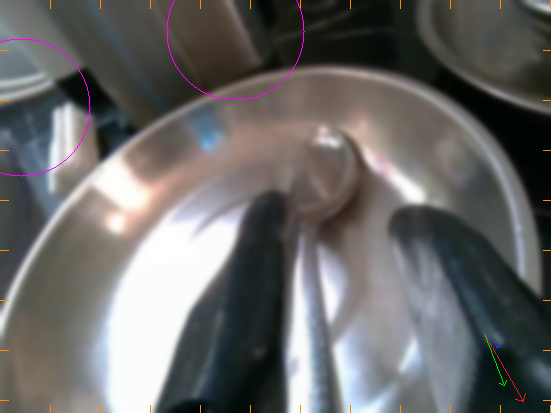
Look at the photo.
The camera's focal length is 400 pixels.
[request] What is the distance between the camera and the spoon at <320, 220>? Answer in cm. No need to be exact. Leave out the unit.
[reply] 17
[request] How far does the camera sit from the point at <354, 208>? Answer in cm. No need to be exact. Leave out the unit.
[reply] 17
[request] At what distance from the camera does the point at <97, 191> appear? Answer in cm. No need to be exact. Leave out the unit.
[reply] 18
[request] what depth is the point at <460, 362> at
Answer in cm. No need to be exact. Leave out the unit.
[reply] 6
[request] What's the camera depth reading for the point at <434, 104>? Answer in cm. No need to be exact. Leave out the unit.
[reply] 14
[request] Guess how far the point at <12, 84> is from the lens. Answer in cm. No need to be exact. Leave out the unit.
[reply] 34
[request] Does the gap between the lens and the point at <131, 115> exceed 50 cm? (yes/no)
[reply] no
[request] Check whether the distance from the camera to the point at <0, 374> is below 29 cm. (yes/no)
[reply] yes
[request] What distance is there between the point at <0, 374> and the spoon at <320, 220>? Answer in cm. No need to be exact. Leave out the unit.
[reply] 13
